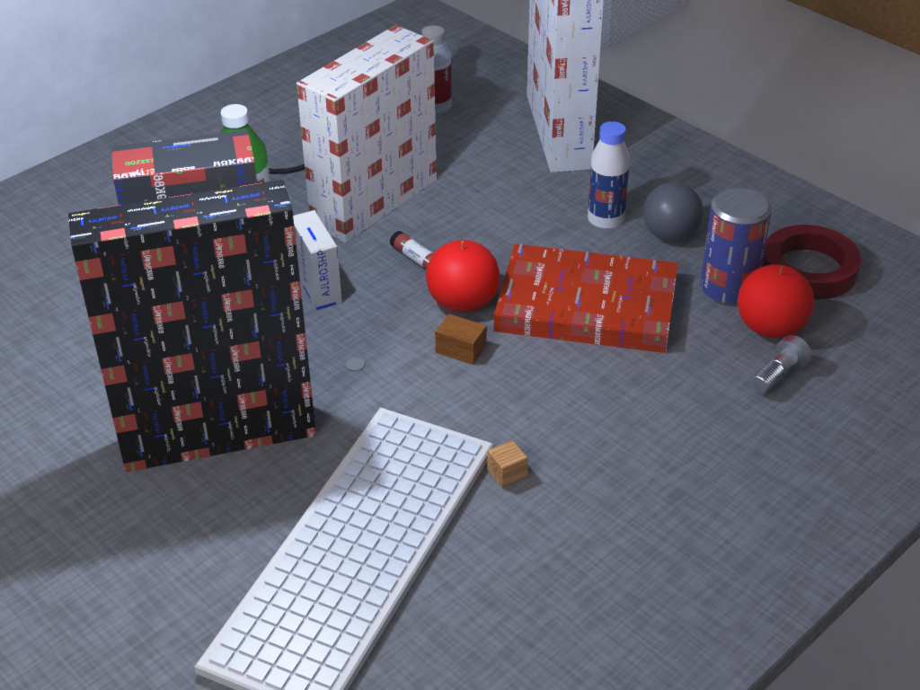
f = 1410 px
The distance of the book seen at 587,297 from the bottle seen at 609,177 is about seventeen centimetres.
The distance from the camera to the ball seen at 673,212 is one hundred sixty-six centimetres.
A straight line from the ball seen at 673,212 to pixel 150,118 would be seventy-four centimetres long.
